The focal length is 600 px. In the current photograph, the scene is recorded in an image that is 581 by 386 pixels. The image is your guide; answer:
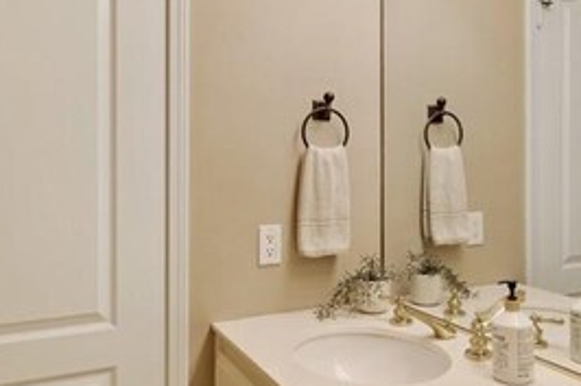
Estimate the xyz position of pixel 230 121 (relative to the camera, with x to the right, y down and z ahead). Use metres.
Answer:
(-0.17, -0.21, 1.75)

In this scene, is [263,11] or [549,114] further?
[263,11]

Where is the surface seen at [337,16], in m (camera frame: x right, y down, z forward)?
(0.15, -0.56, 1.88)

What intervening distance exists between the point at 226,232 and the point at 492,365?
83 cm

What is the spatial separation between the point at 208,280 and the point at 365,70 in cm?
82

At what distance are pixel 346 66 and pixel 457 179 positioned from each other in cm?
52

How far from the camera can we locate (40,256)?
158cm

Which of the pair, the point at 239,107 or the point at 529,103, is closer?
the point at 529,103

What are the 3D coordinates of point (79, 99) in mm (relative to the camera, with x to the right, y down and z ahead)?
(-537, -245, 1594)

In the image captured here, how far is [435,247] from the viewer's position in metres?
1.78

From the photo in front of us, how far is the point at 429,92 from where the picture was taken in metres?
1.76

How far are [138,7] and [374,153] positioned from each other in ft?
2.74

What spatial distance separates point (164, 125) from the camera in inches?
66.1

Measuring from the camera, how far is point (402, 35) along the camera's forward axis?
186cm

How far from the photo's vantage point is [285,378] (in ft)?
4.38

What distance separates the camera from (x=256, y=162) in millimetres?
1790

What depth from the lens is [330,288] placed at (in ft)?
6.25

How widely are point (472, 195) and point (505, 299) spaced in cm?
38

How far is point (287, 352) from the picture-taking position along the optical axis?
152 cm

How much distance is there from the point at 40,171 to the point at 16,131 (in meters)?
0.11
